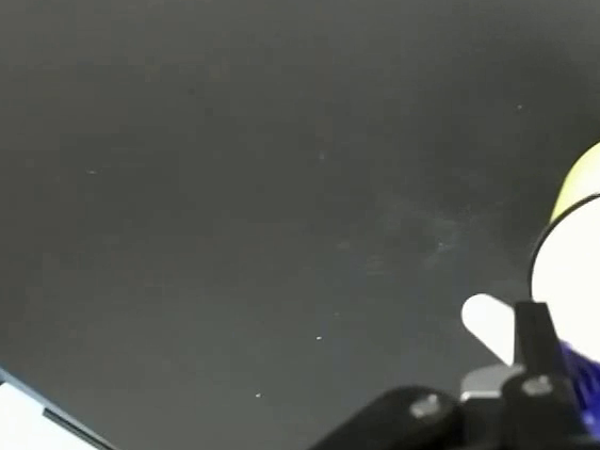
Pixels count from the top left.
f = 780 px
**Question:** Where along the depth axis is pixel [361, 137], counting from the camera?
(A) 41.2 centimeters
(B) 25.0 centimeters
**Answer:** (A)

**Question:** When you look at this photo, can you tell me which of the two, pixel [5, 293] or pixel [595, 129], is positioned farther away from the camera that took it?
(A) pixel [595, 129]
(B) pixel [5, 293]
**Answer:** (B)

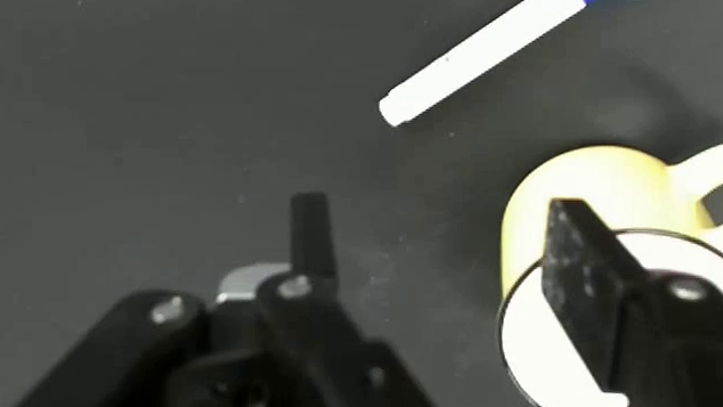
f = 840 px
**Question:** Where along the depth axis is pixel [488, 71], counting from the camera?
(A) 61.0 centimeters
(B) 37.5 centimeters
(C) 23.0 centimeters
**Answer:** (B)

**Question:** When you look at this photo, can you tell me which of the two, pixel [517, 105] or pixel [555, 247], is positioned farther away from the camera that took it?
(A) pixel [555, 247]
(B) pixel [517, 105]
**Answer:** (B)

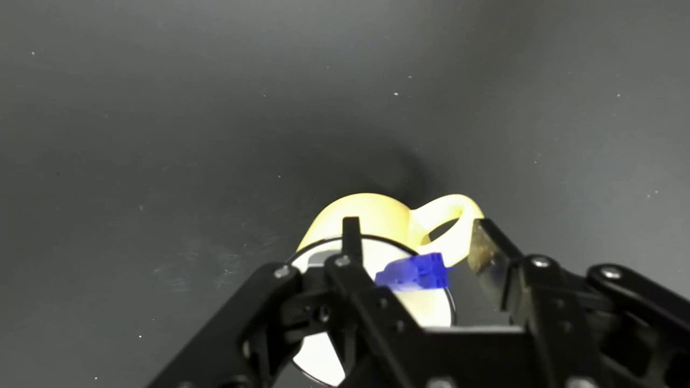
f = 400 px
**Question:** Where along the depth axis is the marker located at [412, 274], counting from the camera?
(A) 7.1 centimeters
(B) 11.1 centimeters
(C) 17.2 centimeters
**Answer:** (C)

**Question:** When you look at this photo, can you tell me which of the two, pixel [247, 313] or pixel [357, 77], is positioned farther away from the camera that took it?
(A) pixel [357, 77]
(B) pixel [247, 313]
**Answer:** (A)

